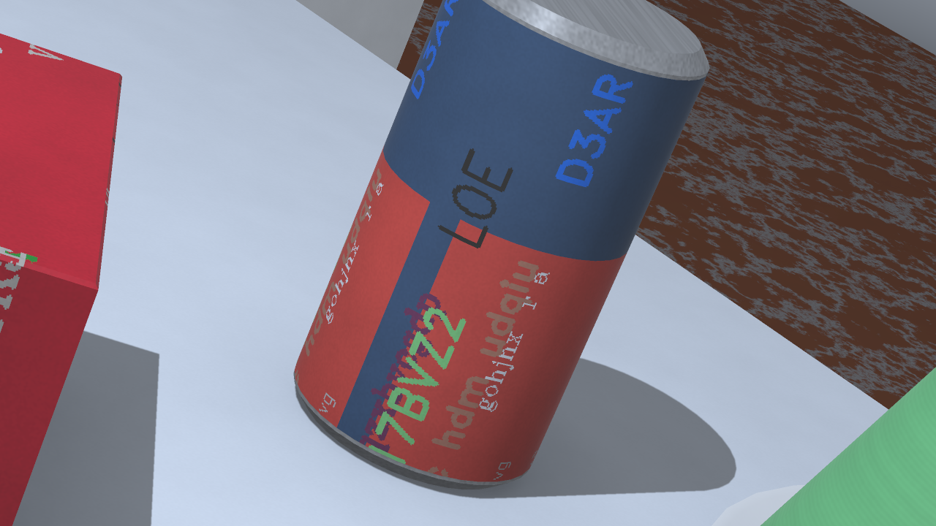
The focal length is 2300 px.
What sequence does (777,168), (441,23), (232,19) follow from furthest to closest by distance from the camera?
(777,168), (232,19), (441,23)

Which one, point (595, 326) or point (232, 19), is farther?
point (232, 19)

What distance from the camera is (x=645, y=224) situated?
3.320 m

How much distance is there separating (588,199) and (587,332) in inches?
1.73

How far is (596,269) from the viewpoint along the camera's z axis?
55.6cm

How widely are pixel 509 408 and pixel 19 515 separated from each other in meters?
0.133

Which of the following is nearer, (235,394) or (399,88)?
(235,394)

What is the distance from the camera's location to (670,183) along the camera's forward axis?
3563mm

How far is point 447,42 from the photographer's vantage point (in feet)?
1.787

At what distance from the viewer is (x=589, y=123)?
1.749ft

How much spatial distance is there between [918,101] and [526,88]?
14.517 feet

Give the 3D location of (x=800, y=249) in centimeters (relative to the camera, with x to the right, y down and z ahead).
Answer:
(50.6, -2.1, 350.9)

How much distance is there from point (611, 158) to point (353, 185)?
0.223m

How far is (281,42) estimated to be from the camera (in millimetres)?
867

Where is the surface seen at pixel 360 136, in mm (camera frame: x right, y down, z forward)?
(-37, -44, 800)

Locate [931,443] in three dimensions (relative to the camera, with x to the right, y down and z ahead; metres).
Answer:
(0.047, 0.018, 0.235)

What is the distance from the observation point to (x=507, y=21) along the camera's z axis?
53.0 centimetres

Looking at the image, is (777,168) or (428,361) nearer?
(428,361)

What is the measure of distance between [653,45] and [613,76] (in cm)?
1.5

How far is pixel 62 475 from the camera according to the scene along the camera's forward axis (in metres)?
0.504

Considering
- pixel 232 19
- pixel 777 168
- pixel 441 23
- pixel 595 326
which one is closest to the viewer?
pixel 441 23

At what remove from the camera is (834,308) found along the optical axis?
3304mm

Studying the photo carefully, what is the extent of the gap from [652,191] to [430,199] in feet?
0.183
